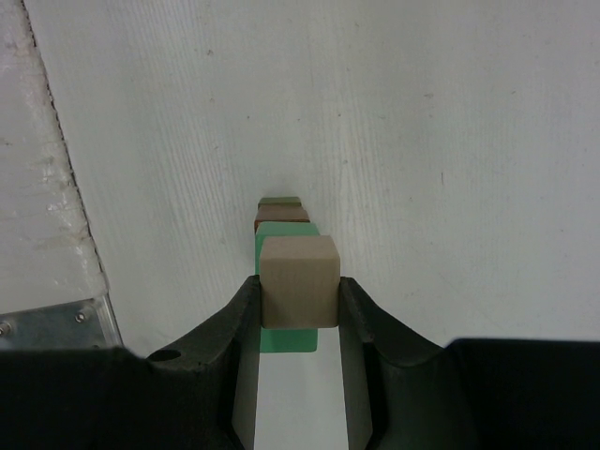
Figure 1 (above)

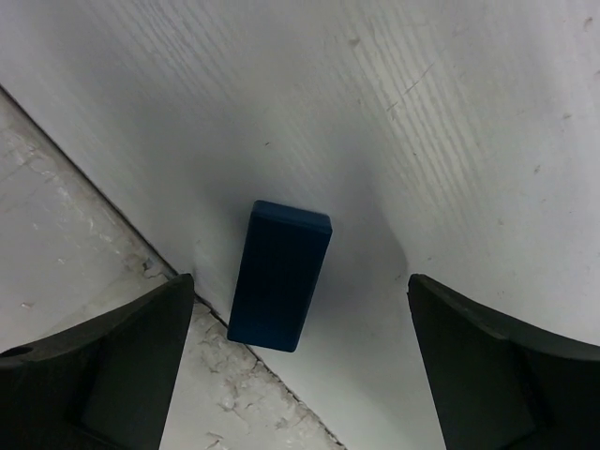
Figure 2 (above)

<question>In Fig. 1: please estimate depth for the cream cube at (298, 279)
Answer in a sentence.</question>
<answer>The camera is 0.13 m from the cream cube at (298, 279).</answer>
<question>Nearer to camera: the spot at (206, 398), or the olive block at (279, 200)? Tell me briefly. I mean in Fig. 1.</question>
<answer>The spot at (206, 398), I think.</answer>
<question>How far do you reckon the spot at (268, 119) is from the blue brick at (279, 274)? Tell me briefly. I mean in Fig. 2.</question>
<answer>About 0.05 m.</answer>
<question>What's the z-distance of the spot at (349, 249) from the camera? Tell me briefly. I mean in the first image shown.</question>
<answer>Around 0.29 m.</answer>
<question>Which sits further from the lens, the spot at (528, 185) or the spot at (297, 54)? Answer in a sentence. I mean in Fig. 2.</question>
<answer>It would be the spot at (528, 185).</answer>
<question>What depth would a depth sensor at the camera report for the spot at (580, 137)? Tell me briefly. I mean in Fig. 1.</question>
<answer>Roughly 0.28 m from the viewpoint.</answer>
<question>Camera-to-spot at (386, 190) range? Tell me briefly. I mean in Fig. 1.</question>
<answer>Around 0.28 m.</answer>
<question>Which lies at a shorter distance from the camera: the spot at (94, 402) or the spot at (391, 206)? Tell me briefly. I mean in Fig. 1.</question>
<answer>the spot at (94, 402)</answer>
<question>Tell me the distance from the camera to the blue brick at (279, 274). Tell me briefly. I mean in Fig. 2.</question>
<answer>Around 0.14 m.</answer>
